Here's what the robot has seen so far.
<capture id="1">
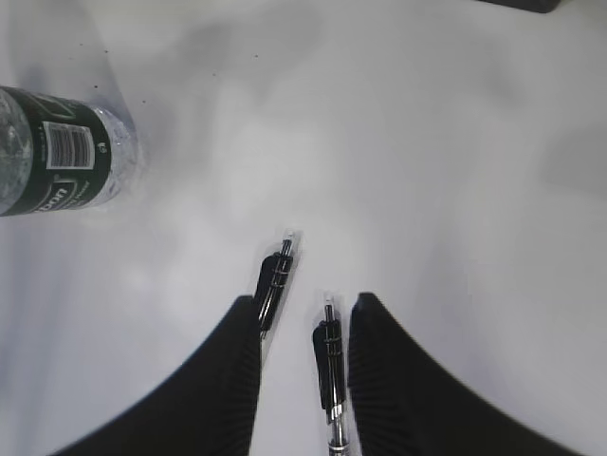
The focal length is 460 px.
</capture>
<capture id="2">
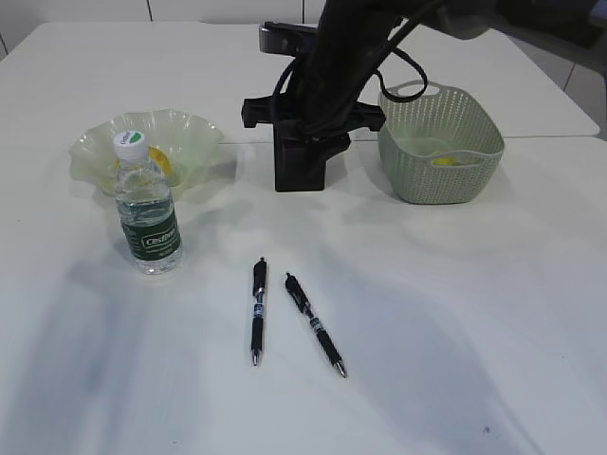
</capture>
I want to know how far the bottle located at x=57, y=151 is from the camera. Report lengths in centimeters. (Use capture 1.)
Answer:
21.1 centimeters
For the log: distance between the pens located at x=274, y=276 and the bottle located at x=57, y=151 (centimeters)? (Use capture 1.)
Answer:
12.1 centimeters
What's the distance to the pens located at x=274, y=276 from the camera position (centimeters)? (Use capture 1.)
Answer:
25.4 centimeters
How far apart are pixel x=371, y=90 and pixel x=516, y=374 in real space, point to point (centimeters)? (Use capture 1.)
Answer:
16.3 centimeters
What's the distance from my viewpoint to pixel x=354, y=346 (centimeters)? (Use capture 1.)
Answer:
10.7 centimeters
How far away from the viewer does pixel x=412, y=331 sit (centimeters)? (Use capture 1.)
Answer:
24.7 centimeters
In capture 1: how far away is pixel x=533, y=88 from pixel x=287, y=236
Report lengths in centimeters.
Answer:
14.4 centimeters
